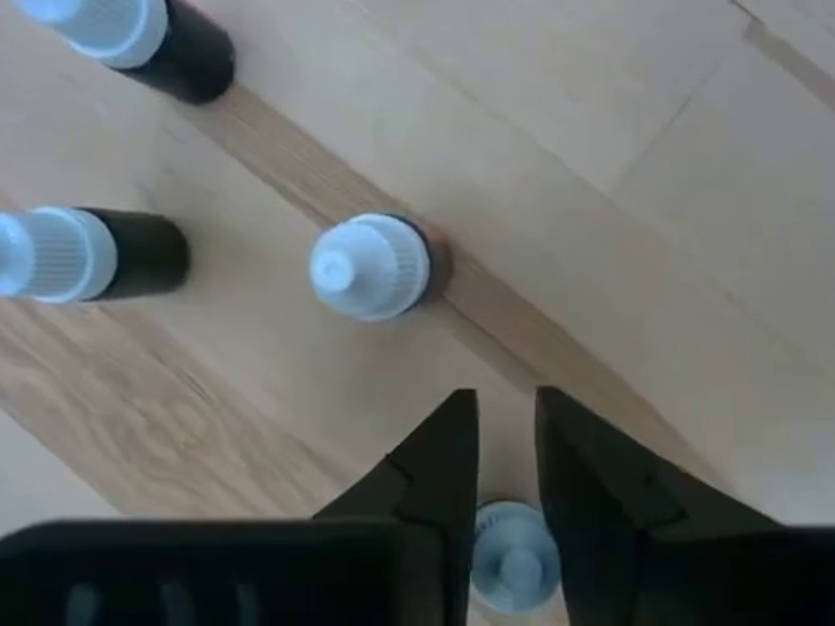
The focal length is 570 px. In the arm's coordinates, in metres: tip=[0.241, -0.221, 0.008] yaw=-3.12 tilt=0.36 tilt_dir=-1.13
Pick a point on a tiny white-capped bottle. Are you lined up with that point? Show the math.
Tiny white-capped bottle: at (510, 555)
Where the gripper would land: (517, 403)
Error right in the picture ~ 0.002 m
Error up in the picture ~ -0.016 m
Picture right, in the arm's axes = (cos(yaw), sin(yaw)) = (cos(-3.12), sin(-3.12)) = (-1.000, -0.022)
Picture up, in the arm's axes = (-sin(yaw), cos(yaw)) = (0.022, -1.000)
Move = error right * picture right + error up * picture up = 0.002 * (-1.000, -0.022) + (-0.016) * (0.022, -1.000) = (-0.002, 0.016) m
Target = tip + move = (0.241, -0.221) + (-0.002, 0.016) = (0.239, -0.205) m
Length of the move = sqrt((-0.002)**2 + 0.016**2) = 0.016 m
Lined up (within 0.02 m)? 0.016 < 0.02, so yes
